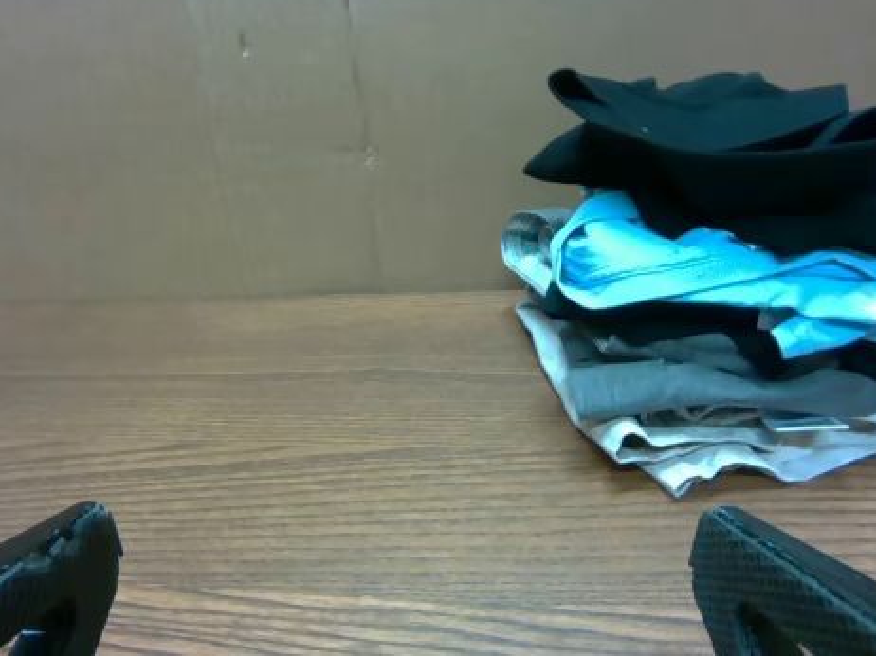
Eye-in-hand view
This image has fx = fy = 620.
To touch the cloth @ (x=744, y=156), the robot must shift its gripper 16.1 centimeters to the right, 1.8 centimeters up and 22.6 centimeters forward.
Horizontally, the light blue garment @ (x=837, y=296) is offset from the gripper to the right.
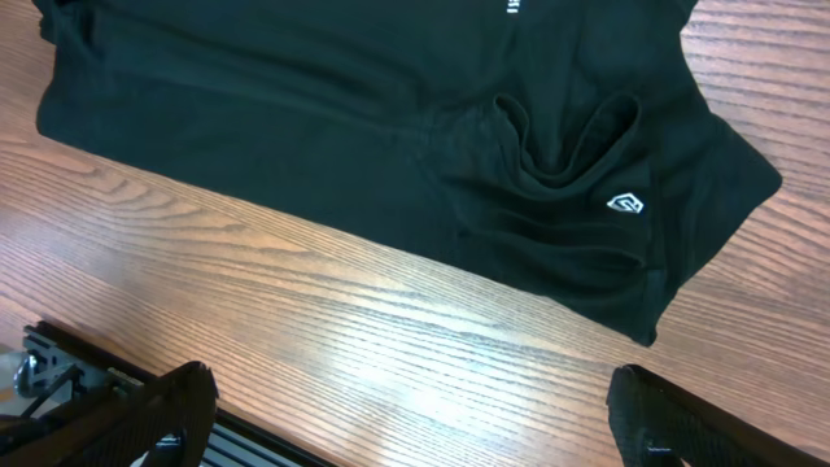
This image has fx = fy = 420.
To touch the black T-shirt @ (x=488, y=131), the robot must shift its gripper 5.5 centimeters to the right, 0.9 centimeters up and 24.2 centimeters forward.
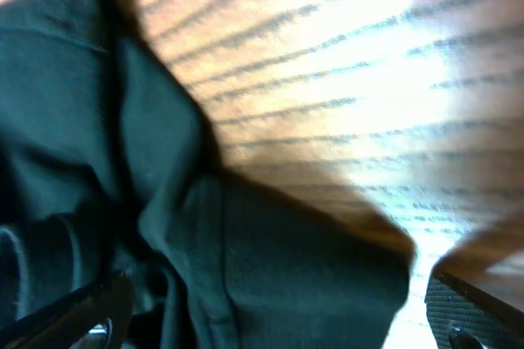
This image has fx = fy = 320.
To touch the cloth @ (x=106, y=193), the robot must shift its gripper 7.1 centimeters to the left, 1.0 centimeters up and 4.1 centimeters forward.
